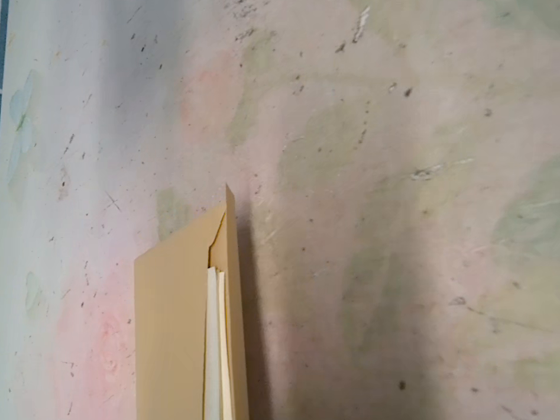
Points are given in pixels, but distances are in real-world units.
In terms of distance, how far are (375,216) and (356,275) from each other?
0.020m

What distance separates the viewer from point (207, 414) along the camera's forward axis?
5.56 inches

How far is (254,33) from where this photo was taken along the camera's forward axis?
0.633ft

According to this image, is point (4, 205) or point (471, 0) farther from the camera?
point (4, 205)

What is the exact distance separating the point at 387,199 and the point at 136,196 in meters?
0.162

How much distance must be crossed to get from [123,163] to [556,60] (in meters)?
0.224

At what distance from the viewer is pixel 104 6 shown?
0.313 metres

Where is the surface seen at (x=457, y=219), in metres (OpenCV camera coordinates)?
(0.051, 0.004, 0.122)

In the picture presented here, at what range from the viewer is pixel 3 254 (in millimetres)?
407

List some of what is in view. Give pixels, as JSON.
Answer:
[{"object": "envelope", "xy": [171, 382]}]

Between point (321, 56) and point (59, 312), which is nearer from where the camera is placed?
point (321, 56)

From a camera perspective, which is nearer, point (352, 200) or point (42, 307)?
point (352, 200)

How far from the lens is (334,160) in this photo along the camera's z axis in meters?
0.152

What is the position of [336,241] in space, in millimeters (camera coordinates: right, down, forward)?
(19, 12, 146)

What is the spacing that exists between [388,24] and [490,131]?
0.052 metres

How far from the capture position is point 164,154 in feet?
0.742

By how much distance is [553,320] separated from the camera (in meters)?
0.104

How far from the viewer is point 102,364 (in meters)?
0.237
